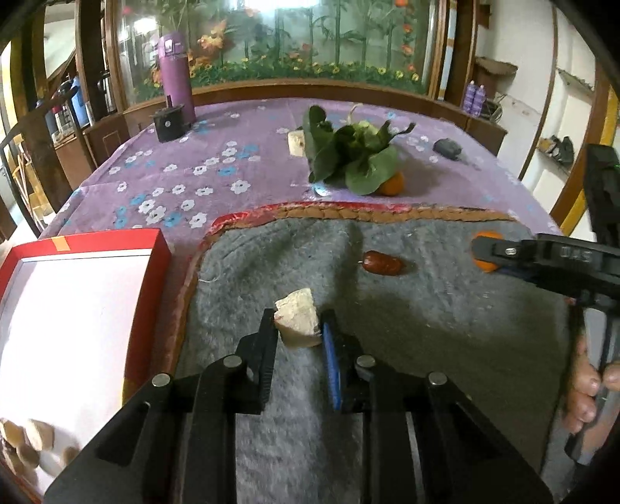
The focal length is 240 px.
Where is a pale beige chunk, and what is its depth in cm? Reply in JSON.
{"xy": [297, 317], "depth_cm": 10.4}
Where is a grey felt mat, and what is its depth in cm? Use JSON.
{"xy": [426, 330], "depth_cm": 13.7}
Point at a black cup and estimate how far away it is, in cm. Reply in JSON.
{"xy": [169, 123], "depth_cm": 34.6}
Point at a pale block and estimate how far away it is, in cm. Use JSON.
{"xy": [297, 142], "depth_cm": 29.3}
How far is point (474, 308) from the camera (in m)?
0.14
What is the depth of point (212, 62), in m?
0.88
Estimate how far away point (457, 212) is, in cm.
21.0
